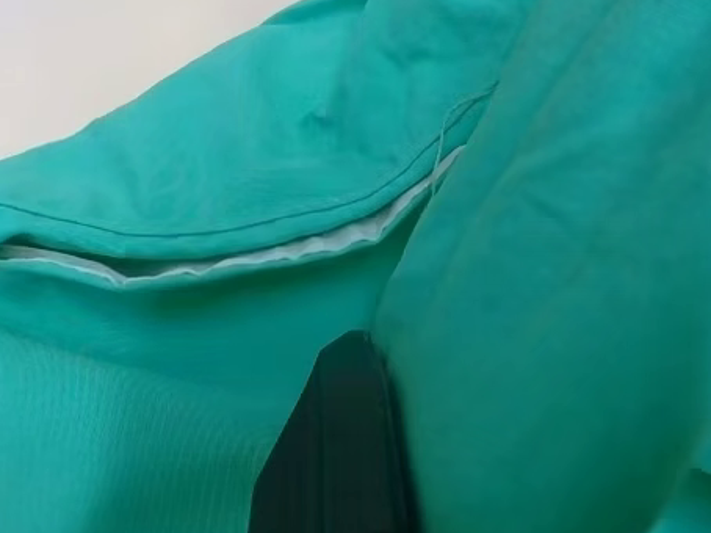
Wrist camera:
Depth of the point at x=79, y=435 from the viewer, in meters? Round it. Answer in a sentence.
The point at x=79, y=435 lies at roughly 0.09m from the camera.
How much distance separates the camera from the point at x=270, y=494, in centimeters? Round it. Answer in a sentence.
The range from the camera to the point at x=270, y=494 is 6cm.
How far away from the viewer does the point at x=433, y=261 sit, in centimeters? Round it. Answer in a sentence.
The distance from the camera to the point at x=433, y=261 is 8cm.
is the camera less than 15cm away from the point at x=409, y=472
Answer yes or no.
yes
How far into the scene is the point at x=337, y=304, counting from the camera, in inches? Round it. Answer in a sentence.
The z-distance from the camera to the point at x=337, y=304 is 4in.
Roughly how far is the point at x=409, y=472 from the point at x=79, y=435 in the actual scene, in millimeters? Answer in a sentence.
The segment joining the point at x=409, y=472 and the point at x=79, y=435 has a length of 55mm.
